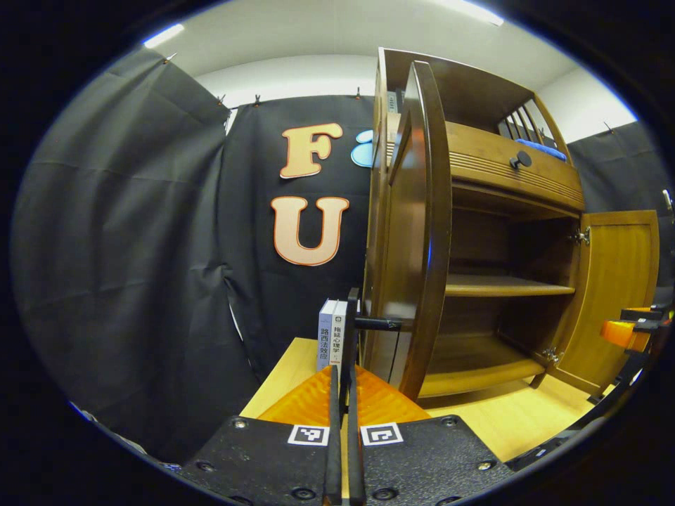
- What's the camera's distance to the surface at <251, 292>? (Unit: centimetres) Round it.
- 48 centimetres.
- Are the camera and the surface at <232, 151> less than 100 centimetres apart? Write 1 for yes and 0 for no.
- 1
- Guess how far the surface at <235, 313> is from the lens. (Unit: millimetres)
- Roughly 483 millimetres from the viewpoint.
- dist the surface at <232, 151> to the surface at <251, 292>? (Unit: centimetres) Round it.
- About 39 centimetres, straight-line.
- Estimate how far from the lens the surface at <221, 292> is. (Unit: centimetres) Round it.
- 47 centimetres or so.
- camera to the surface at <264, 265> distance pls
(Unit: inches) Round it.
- It's about 19 inches away.
